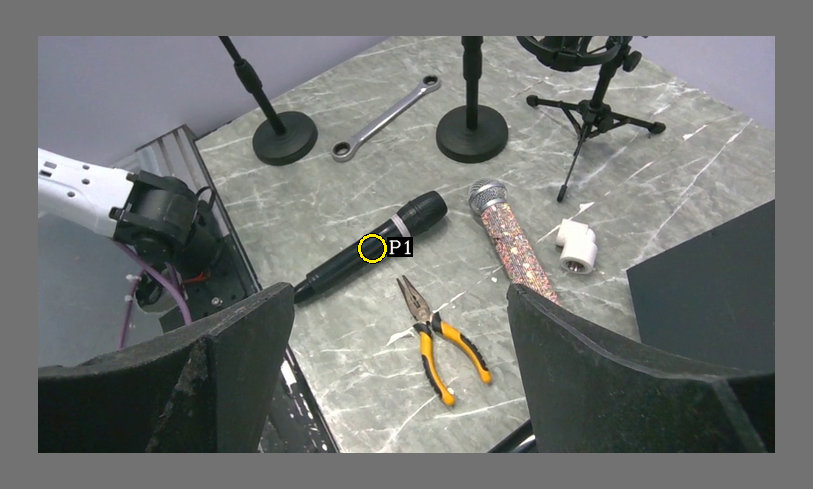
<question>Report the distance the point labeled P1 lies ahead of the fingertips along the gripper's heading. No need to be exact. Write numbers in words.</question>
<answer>Two hundred twenty-five millimetres.</answer>
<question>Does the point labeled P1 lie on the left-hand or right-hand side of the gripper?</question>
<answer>Left.</answer>
